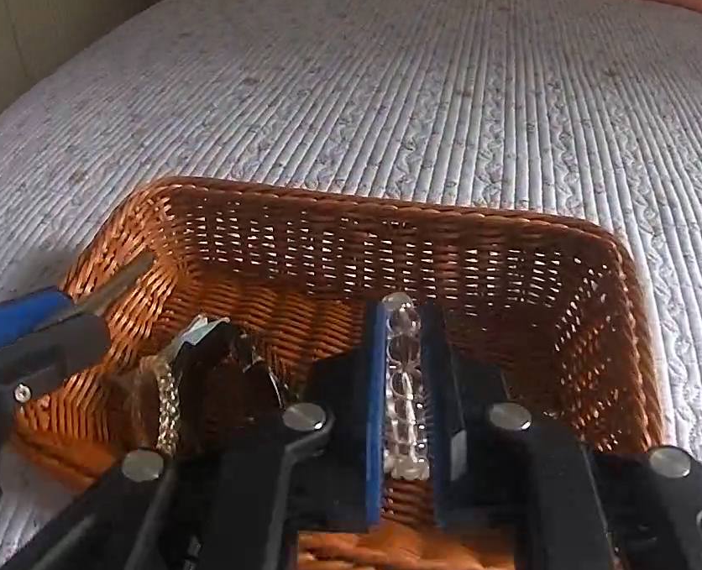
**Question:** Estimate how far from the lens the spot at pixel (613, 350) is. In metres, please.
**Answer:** 0.219 metres.

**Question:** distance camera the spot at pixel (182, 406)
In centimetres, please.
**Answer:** 22.4 centimetres.

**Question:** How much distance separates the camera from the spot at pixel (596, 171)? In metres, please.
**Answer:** 0.396 metres.

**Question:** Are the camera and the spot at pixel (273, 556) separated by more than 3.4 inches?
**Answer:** No.

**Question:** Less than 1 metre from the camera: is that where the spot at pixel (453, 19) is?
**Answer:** Yes.

